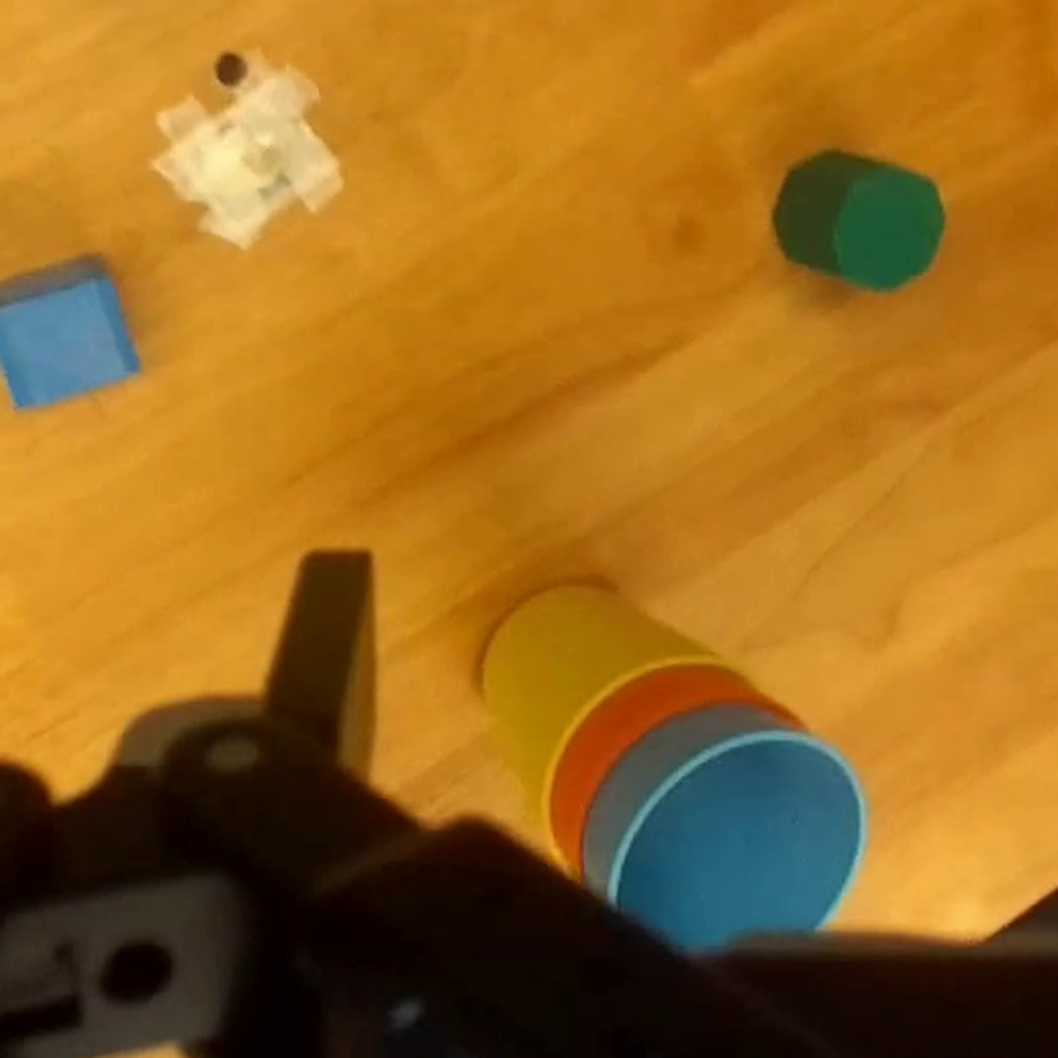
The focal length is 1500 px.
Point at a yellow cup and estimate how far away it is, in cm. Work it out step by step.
Location: (576, 644)
Edges: (501, 753), (643, 615)
Apparent size = √((643 - 501)² + (753 - 615)²) = 198 px
Physical size ≈ 6.0 cm
Depth = focal length · physical size / apparent size = 1500 · 6.0 / 198 = 45.5 cm
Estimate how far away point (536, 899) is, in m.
0.091
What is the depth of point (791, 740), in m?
0.394
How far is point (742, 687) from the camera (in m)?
0.405
